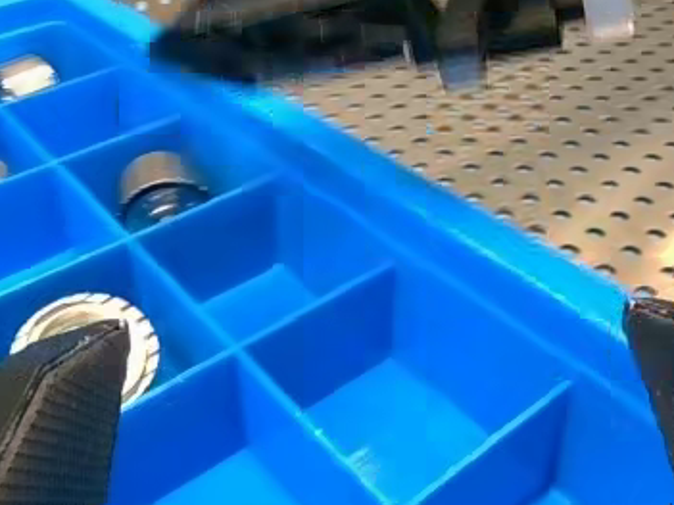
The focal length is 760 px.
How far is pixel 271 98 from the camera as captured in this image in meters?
0.23

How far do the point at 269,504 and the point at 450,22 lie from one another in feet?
0.40

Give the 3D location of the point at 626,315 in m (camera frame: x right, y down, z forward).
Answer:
(0.041, 0.009, 0.108)

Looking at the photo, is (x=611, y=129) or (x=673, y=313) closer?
(x=673, y=313)

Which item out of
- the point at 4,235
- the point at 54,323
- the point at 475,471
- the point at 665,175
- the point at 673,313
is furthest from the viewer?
the point at 665,175

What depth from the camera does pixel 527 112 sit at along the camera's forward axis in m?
0.36

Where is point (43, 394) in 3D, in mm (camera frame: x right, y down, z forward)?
(-30, 15, 77)

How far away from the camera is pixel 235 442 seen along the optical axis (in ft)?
0.64

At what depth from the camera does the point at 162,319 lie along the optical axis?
206 millimetres

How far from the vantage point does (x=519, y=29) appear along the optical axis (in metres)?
0.17

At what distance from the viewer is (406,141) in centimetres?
33.6

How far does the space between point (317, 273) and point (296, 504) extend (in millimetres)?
72

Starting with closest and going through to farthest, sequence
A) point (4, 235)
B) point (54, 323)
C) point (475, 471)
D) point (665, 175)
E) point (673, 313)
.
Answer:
point (673, 313) → point (475, 471) → point (54, 323) → point (4, 235) → point (665, 175)

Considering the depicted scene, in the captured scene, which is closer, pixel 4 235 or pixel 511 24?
pixel 511 24

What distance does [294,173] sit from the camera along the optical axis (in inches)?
8.76

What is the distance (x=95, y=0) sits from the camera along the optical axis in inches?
12.18

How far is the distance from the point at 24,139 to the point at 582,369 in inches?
7.54

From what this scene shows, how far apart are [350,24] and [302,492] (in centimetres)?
11.2

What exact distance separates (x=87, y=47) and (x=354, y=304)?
0.18 metres

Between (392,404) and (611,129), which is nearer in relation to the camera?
(392,404)

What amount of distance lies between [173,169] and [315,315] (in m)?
0.08

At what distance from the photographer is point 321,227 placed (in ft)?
0.73

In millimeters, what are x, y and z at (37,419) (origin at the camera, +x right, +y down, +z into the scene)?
(-30, 17, 74)
